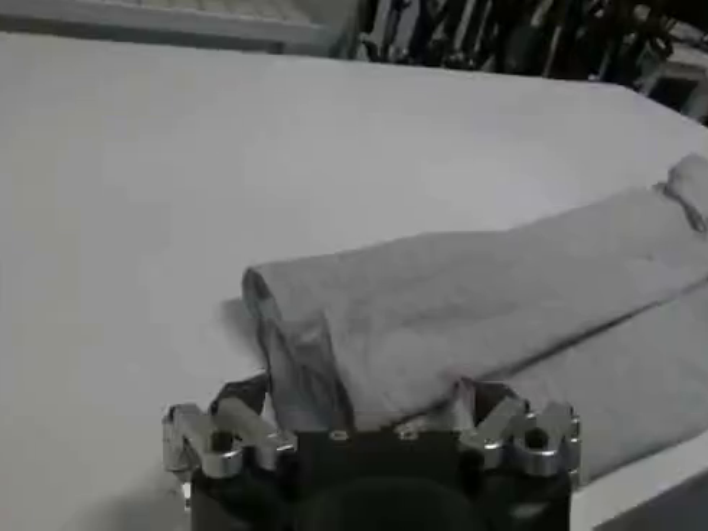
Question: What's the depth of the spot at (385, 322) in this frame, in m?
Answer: Maybe 0.272 metres.

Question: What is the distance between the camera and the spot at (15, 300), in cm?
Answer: 23.1 centimetres, roughly.

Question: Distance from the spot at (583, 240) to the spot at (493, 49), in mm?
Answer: Straight line: 1270 millimetres.

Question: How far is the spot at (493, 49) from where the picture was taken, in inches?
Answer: Its depth is about 57.9 inches.

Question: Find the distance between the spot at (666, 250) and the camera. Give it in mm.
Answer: I'd say 417 millimetres.

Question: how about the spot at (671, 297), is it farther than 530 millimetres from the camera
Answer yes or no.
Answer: no

